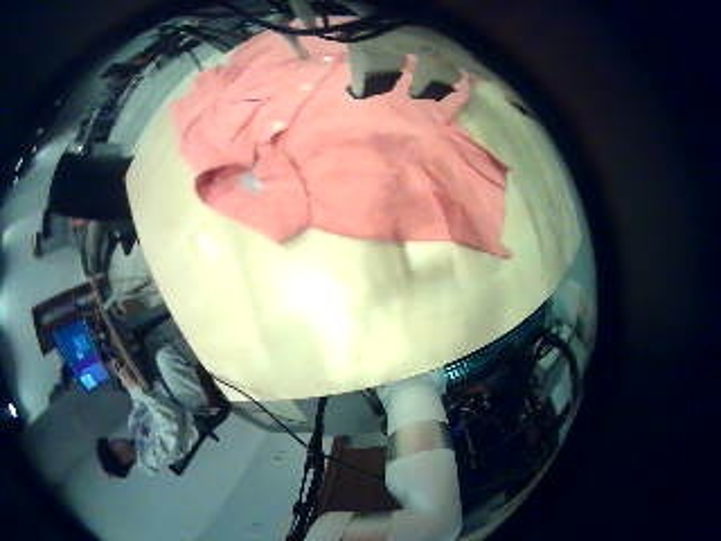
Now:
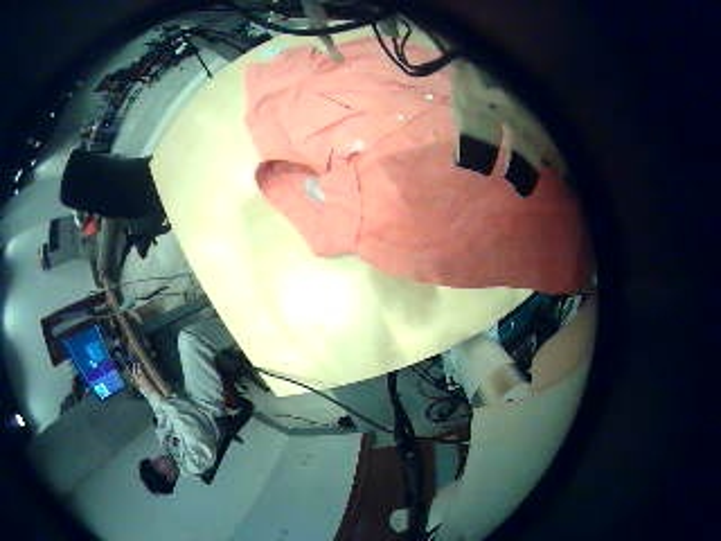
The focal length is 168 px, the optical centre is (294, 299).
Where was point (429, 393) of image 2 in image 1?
hidden
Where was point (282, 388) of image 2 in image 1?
[232, 395]
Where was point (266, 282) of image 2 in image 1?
[210, 305]
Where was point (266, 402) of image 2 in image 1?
hidden
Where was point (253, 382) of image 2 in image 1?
hidden
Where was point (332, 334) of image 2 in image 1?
[264, 355]
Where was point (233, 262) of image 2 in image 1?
[185, 283]
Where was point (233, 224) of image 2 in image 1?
[183, 250]
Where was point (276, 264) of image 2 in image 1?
[215, 290]
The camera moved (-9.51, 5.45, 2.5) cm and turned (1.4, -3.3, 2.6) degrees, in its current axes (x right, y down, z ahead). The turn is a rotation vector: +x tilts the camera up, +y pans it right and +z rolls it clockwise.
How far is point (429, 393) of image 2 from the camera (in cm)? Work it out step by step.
In image 1: hidden, so can't triangulate
Depth by eye ~ 38.9 cm
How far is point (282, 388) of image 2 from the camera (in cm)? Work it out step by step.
In image 1: (232, 395)
Lens distortion: too large to triangulate
Depth by eye ~ 36.2 cm
